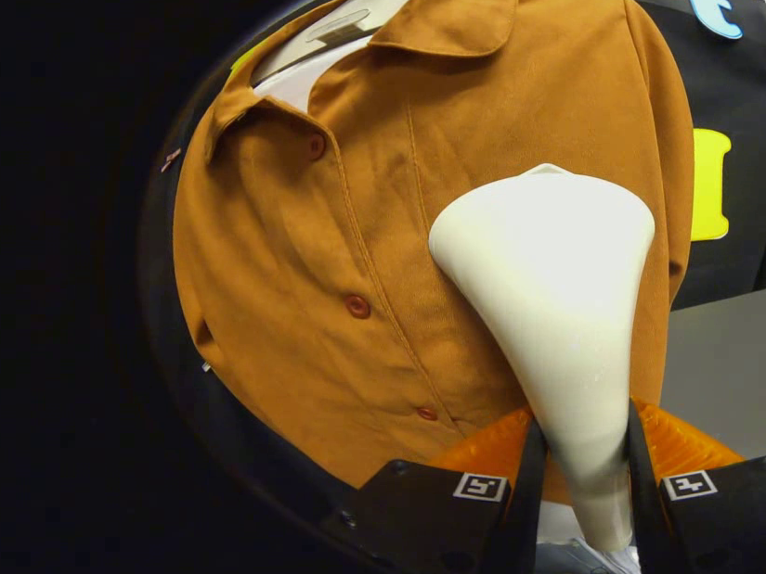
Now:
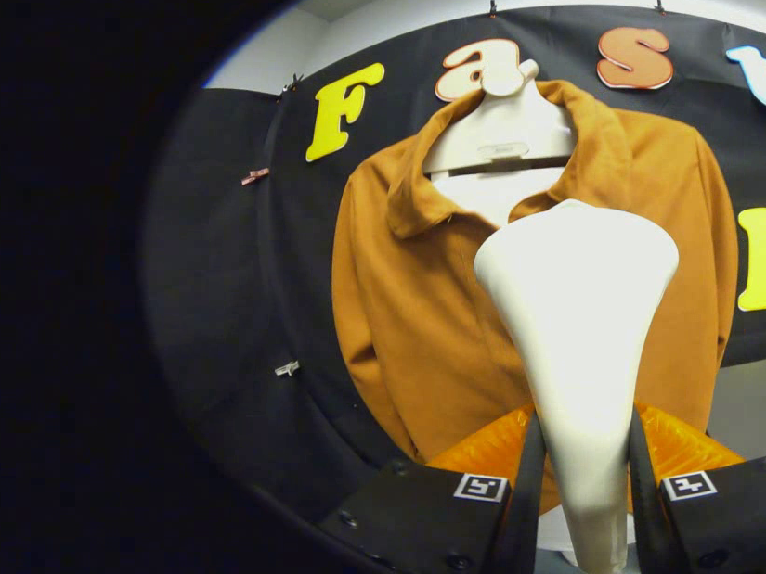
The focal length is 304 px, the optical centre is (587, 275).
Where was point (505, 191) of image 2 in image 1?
[323, 63]
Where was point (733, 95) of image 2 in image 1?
[675, 19]
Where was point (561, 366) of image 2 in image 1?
moved
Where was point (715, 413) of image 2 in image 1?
[666, 376]
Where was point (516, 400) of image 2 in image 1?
[362, 378]
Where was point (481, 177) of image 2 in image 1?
[309, 60]
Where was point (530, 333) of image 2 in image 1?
moved
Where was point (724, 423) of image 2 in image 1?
[676, 396]
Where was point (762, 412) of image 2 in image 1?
[727, 376]
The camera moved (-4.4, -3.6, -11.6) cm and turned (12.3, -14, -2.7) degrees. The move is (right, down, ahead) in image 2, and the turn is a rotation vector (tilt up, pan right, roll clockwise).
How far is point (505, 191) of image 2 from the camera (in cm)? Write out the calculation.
Match in image 1: (323, 63)
Lens distortion: too large to triangulate
Depth ≈ 23.2 cm
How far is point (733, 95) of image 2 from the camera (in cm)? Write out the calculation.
Match in image 1: (675, 19)
Lens distortion: too large to triangulate
Depth ≈ 62.1 cm
